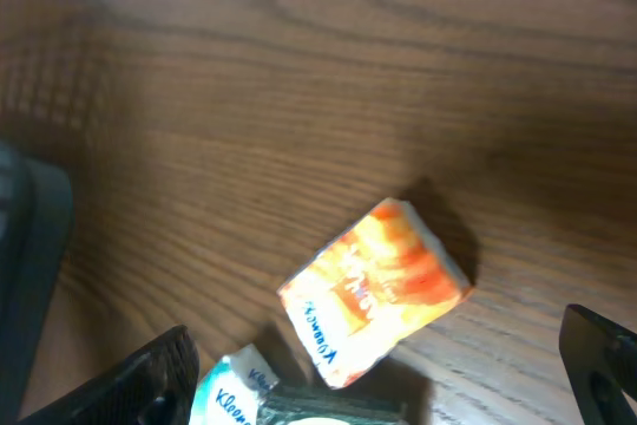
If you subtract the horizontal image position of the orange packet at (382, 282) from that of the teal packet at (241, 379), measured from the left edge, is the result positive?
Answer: no
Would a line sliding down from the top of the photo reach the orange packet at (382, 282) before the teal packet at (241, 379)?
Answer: yes
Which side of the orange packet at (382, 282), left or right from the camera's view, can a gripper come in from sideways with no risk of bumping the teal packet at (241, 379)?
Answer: right
